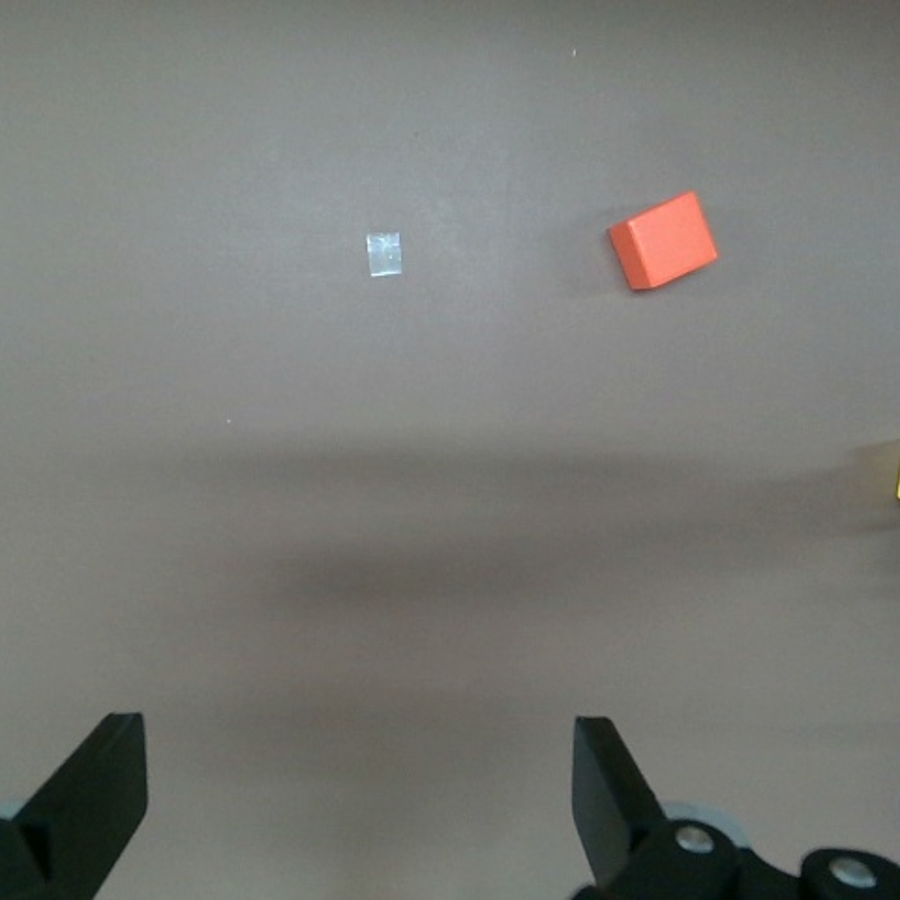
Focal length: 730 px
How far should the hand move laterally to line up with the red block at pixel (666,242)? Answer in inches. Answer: My estimate is 7.3 in to the right.
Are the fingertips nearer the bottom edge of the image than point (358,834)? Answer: No.
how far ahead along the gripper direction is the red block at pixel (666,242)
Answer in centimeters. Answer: 34.3 cm or so.
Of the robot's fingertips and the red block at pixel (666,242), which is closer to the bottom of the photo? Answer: The robot's fingertips are closer to the bottom edge than the red block at pixel (666,242).
